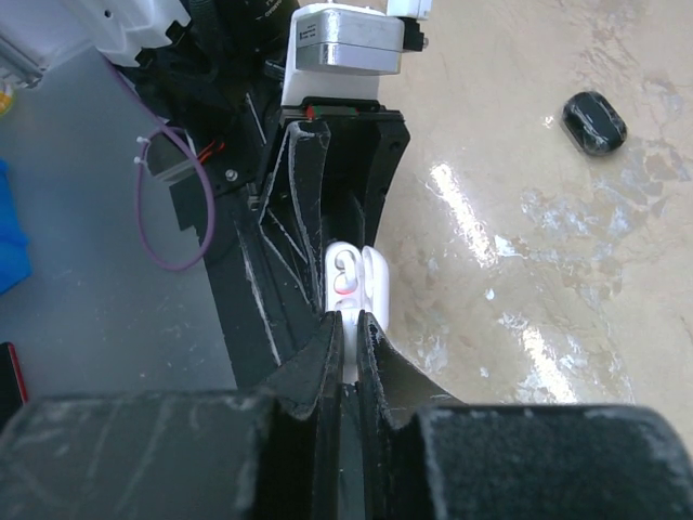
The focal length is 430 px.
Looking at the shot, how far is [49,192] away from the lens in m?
0.565

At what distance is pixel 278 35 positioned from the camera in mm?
261

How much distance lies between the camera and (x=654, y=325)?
0.350m

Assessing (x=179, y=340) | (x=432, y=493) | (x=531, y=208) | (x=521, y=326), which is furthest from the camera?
(x=179, y=340)

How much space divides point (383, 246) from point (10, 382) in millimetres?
449

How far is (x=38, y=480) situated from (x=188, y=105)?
0.469 metres

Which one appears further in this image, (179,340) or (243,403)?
(179,340)

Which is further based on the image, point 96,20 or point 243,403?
point 96,20

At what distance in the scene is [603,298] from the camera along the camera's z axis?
365mm

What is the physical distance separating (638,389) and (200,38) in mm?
424

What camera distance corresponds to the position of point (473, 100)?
45.4cm

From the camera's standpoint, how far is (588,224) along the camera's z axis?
0.386 m

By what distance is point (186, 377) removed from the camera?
1.428 feet

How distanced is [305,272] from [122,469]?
9.80 inches

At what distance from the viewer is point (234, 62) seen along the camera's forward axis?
308 millimetres

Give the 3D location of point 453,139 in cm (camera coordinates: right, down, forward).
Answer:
(10.3, -13.4, 44.6)

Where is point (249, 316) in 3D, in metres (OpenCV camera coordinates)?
(-0.108, 0.052, 0.438)
